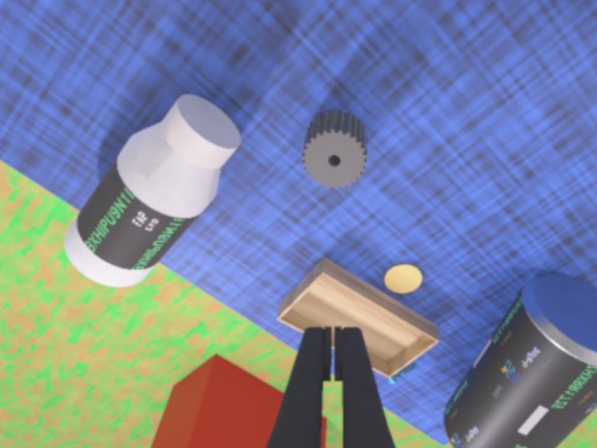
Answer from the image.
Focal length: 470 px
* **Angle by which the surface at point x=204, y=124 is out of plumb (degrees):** 0°
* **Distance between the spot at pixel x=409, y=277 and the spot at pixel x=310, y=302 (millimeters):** 63 millimeters
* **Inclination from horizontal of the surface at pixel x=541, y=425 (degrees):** 10°
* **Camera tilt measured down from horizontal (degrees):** 55°
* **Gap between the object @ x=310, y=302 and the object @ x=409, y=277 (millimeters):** 6 millimeters
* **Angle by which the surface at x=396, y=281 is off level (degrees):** 0°
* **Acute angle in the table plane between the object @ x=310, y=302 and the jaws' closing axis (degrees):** 37°
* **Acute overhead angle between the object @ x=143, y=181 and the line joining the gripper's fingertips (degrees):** 48°
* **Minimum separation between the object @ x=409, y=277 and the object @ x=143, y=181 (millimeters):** 106 millimeters
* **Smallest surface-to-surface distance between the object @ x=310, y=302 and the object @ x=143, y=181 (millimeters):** 72 millimeters
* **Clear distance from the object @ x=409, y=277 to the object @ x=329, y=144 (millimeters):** 70 millimeters
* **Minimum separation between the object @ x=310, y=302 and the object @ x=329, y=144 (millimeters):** 59 millimeters
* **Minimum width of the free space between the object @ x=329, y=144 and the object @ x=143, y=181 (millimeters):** 27 millimeters
